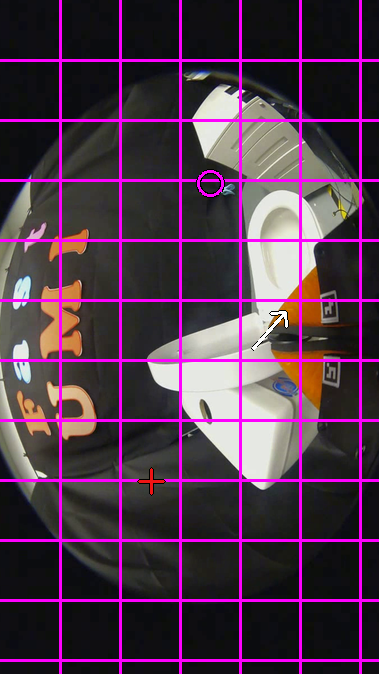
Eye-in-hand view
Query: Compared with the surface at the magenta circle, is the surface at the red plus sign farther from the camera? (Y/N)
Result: N
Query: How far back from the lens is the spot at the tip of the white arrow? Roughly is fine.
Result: about 111mm
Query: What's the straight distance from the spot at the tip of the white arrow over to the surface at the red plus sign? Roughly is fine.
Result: about 1006mm
